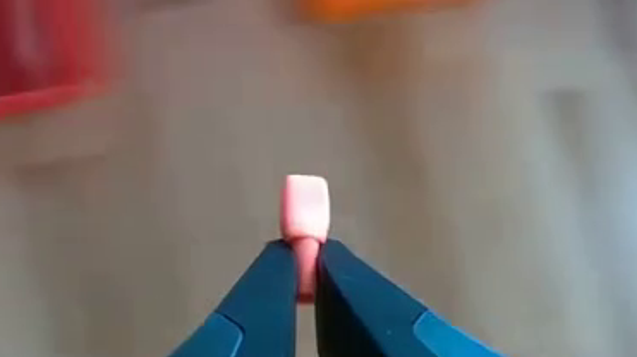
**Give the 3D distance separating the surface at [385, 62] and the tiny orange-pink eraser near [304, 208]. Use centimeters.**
13.8 cm

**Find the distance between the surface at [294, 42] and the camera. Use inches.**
8.7 in

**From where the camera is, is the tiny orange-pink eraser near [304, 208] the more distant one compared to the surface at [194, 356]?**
yep

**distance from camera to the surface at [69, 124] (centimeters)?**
19.2 cm

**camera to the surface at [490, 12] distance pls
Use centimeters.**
25.0 cm

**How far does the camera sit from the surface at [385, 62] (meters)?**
0.232 m

